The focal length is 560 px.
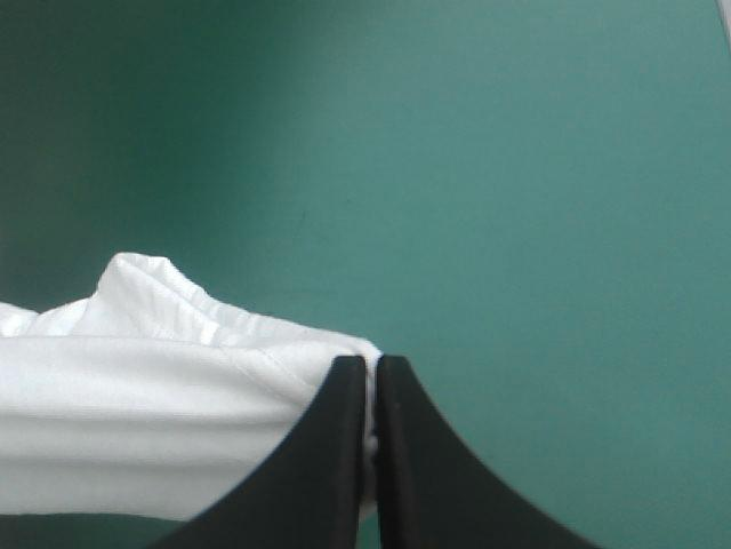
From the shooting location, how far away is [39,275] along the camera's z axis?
1.339 feet

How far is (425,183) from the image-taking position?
0.446m

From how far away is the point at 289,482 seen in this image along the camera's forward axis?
0.073 meters

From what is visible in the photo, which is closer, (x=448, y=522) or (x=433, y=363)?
(x=448, y=522)

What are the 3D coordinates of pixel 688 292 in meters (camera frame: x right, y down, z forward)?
(0.234, 0.032, 0.412)

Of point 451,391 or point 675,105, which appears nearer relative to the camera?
point 451,391

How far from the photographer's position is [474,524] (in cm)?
6.4

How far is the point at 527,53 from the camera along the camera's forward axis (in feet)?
1.654

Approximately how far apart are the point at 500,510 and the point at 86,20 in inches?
22.45

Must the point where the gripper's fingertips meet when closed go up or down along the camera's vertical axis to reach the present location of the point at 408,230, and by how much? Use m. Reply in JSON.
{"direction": "up", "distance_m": 0.045}

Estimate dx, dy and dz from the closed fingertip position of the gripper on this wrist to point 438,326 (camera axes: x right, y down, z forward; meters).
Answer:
(0.051, 0.023, 0.275)

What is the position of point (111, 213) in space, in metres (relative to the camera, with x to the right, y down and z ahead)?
(-0.191, -0.026, 0.429)

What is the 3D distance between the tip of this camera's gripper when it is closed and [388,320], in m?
0.277

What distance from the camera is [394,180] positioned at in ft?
1.467

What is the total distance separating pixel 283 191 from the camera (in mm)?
440

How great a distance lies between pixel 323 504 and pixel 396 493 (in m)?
0.011

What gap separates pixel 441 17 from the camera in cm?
52.1

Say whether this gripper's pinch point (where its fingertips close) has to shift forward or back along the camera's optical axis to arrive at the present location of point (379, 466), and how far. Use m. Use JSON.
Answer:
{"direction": "back", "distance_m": 0.022}

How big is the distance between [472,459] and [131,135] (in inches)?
17.58

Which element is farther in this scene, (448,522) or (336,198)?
(336,198)

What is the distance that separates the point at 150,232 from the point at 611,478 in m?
0.358

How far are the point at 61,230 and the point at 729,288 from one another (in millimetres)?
492

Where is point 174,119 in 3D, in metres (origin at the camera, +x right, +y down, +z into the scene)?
(-0.156, -0.106, 0.467)

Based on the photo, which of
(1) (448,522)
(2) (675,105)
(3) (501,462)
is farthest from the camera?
(2) (675,105)

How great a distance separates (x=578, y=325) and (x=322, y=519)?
0.371m

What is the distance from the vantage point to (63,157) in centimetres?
44.9

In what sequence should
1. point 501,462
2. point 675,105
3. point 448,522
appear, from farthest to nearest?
point 675,105 > point 501,462 > point 448,522
